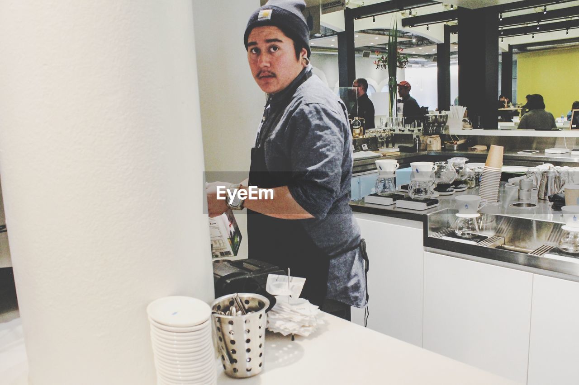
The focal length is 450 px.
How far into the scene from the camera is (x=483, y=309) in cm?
232

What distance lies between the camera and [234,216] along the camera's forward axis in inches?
81.2

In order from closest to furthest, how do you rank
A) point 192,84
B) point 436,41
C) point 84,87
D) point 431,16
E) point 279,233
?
point 84,87
point 192,84
point 279,233
point 431,16
point 436,41

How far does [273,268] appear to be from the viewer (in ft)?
4.74

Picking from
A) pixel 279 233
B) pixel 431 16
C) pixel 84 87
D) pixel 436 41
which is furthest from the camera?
pixel 436 41

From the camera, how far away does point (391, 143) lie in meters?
6.07

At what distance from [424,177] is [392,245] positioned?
50 centimetres

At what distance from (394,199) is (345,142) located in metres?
1.12

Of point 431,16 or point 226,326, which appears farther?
point 431,16

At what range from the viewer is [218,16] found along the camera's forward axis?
206cm

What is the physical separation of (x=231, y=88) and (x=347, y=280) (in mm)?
1037

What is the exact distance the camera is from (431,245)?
8.24ft

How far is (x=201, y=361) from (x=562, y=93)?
62.9 feet

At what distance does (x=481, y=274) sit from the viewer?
230cm

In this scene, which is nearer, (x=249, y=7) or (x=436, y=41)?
(x=249, y=7)

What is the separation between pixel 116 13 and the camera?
33.7 inches

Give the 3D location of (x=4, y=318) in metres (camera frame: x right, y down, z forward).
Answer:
(-0.99, 0.44, 1.57)

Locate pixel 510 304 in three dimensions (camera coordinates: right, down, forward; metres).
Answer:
(1.08, 0.55, 2.21)

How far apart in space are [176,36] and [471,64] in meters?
6.26

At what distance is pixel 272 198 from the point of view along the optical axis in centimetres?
194

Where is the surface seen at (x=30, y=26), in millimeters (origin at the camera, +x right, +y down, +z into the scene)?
(-490, -313, 853)

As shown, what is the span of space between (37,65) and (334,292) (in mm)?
1508
